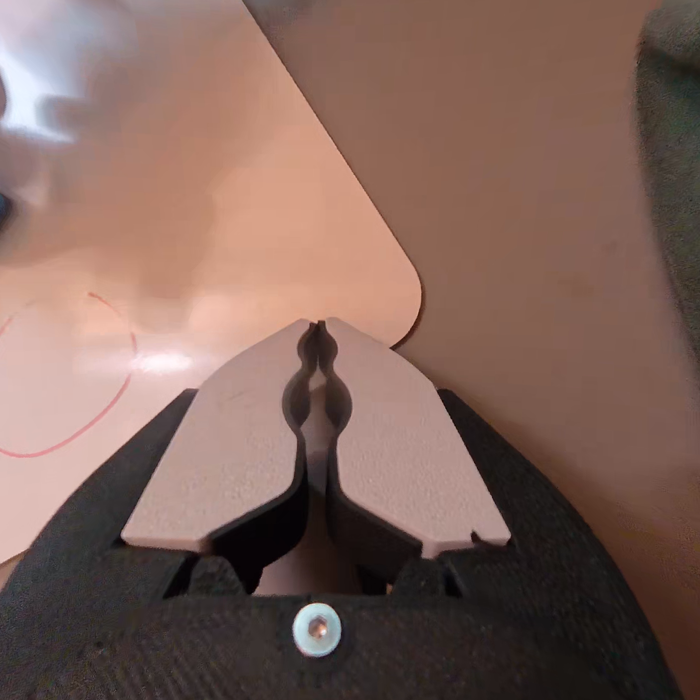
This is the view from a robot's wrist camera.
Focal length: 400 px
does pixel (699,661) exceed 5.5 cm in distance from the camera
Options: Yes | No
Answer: Yes
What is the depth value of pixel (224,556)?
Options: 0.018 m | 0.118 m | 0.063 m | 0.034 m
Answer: 0.063 m
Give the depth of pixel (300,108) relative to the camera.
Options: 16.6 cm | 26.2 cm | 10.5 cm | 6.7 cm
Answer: 16.6 cm
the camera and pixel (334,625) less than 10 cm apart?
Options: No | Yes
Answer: Yes
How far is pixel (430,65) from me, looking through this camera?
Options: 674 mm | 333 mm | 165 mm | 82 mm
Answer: 165 mm
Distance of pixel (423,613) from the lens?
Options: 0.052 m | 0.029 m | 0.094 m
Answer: 0.052 m
